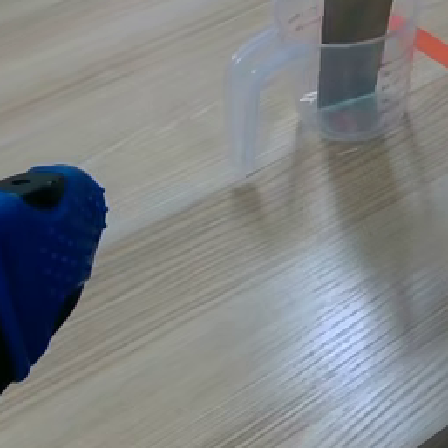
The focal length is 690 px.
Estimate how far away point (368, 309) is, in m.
0.355
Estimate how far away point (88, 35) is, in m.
0.584
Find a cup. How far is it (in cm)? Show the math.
Pixel: (349, 86)
Edge pixels: (229, 75), (410, 67)
Size in the image = √((410 - 229)² + (75 - 67)²) = 181 px
Physical size ≈ 11.1 cm
Depth = focal length × physical size / size in the image = 690 × 11.1 / 181 = 42.3 cm
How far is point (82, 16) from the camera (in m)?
0.610
